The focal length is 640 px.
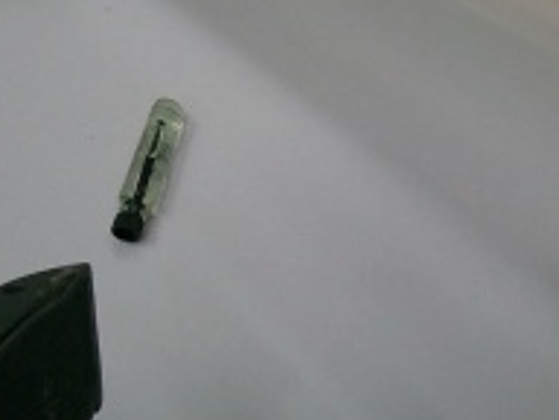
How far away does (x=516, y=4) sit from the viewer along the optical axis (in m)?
0.234

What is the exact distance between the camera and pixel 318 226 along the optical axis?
18.2 cm

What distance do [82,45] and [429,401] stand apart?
0.626 ft

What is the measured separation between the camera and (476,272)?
0.537ft

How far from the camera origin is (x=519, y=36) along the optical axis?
8.76 inches

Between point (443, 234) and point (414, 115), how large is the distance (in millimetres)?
49

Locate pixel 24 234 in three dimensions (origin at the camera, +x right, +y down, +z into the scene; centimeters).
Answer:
(-7.5, 0.8, 19.7)

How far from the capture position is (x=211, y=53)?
0.790ft

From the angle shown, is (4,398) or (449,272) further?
(449,272)

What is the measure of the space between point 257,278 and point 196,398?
0.036 meters

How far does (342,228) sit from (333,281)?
0.059 ft

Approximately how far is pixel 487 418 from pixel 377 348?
0.031 m

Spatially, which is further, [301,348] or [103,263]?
[103,263]

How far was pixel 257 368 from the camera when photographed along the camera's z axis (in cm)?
15.6

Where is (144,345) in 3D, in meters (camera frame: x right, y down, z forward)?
(-0.034, 0.035, 0.166)

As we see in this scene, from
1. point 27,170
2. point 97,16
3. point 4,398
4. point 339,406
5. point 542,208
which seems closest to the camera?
point 4,398

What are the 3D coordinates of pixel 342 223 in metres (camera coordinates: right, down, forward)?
(0.018, 0.004, 0.181)

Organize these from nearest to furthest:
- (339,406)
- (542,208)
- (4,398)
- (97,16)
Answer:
(4,398) → (339,406) → (542,208) → (97,16)

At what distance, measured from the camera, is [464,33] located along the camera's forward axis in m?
0.228

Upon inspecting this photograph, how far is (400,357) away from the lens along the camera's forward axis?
0.152 meters

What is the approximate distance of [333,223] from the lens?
182 mm

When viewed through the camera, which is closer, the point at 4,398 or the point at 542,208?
the point at 4,398
